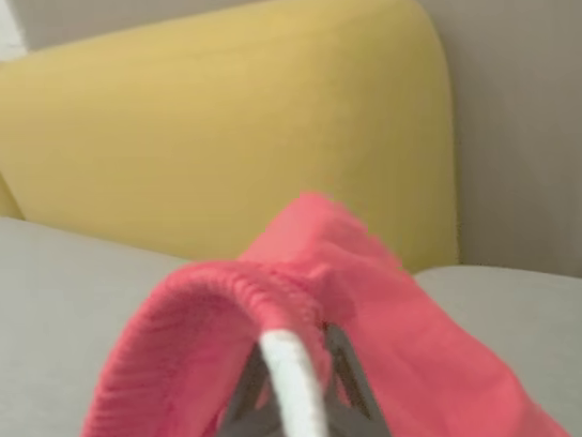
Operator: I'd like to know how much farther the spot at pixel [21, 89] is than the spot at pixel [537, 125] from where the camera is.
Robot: 14.4 inches
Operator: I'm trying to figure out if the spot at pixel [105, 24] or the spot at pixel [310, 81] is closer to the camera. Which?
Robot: The spot at pixel [310, 81]
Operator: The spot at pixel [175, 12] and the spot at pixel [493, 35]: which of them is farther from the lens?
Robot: The spot at pixel [175, 12]
